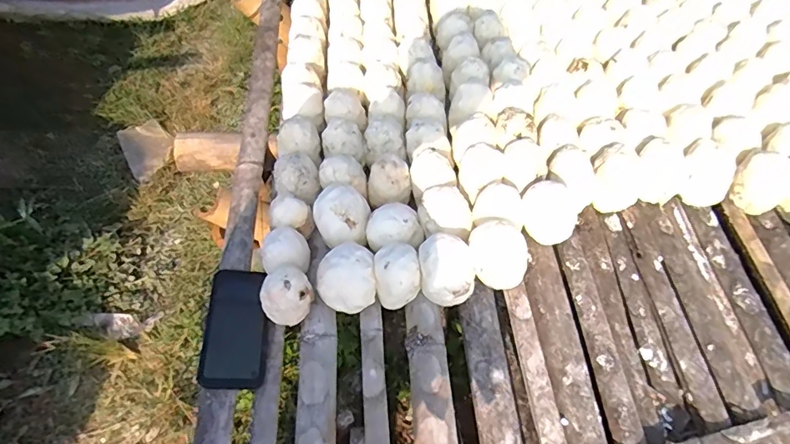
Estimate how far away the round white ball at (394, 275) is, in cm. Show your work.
Edges: (397, 241), (397, 309)
Actual span ≈ 9.5 cm
Span in the image = 309 − 241 = 68 px
Focal length ≈ 470 px
Depth = focal length × actual span / span in the image = 470 × 9.5 / 68 = 65.7 cm
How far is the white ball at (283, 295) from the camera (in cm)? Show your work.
Edges: (287, 265), (287, 326)
Actual span ≈ 8.4 cm
Span in the image = 326 − 265 = 61 px
Depth = focal length × actual span / span in the image = 470 × 8.4 / 61 = 64.7 cm
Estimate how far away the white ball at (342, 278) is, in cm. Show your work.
Edges: (348, 241), (348, 314)
Actual span ≈ 10.2 cm
Span in the image = 314 − 241 = 73 px
Depth = focal length × actual span / span in the image = 470 × 10.2 / 73 = 65.7 cm
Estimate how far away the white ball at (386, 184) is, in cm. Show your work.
Edges: (387, 153), (387, 203)
Actual span ≈ 7.8 cm
Span in the image = 203 − 153 = 50 px
Depth = focal length × actual span / span in the image = 470 × 7.8 / 50 = 73.3 cm
